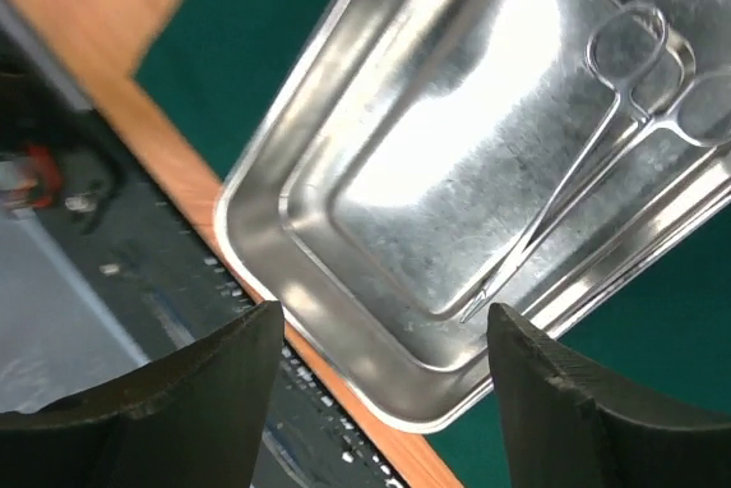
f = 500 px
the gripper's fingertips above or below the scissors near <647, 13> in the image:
below
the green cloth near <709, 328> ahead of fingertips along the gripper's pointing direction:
3.4 cm
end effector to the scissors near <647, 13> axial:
11.7 cm
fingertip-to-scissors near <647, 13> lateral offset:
right: 10.3 cm
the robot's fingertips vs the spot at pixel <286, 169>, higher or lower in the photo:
lower
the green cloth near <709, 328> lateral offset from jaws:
right: 14.2 cm
